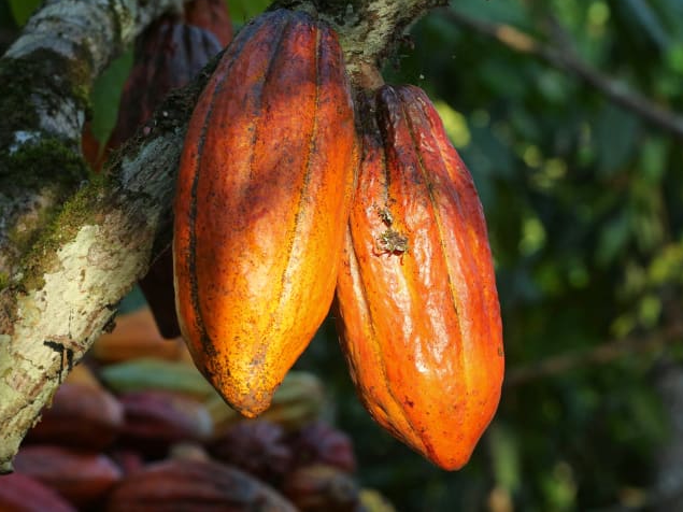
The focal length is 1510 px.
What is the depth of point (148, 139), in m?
0.726
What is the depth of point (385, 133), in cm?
73.5
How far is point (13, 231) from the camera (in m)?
0.806
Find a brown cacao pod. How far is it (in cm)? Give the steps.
Position in the image: (261, 203)
Edge pixels: (236, 407), (290, 13)
Size in pixels = √((290 - 236)² + (407 - 13)²) = 398 px
Actual size ≈ 18.0 cm
Depth = focal length · actual size / size in pixels = 1510 · 18.0 / 398 = 68.3 cm
